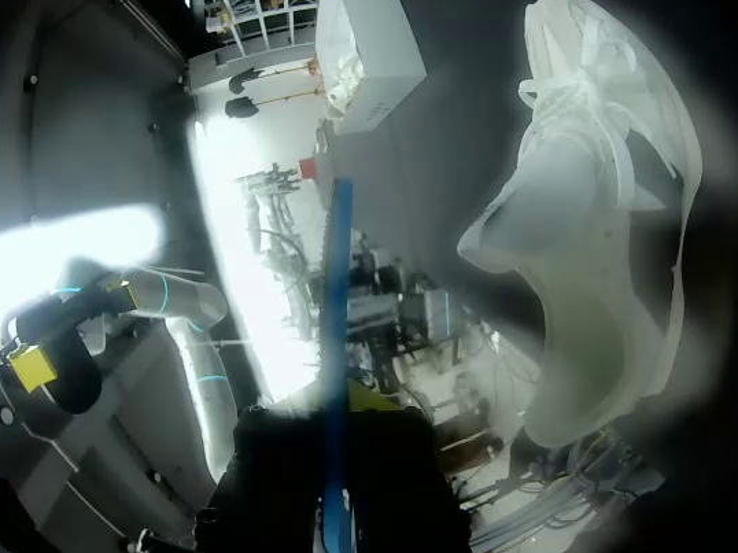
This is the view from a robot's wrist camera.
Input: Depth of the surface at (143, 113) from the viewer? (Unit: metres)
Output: 2.98
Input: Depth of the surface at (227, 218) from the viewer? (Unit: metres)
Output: 4.27
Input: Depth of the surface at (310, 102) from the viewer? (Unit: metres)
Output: 4.05
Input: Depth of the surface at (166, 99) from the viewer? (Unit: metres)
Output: 3.44
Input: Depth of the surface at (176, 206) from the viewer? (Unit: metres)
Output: 4.03
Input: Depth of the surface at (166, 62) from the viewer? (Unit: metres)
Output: 2.96
